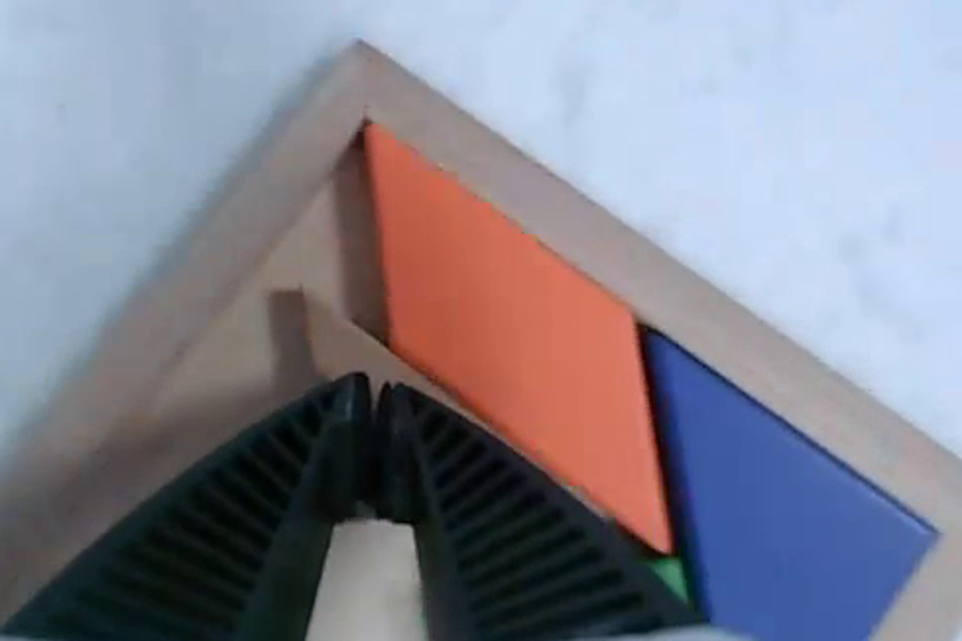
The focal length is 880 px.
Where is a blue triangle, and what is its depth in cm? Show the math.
Position in the image: (799, 551)
Opposite edges: (692, 579), (795, 433)
Size in the image = sqrt((795 - 692)**2 + (579 - 433)**2) = 179 px
True size ~ 2.5 cm
Distance from the camera = focal length * true size / size in the image = 880 * 2.5 / 179 = 12.3 cm
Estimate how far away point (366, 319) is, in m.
0.132
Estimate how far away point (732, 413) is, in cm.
12.4
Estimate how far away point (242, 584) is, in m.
0.088
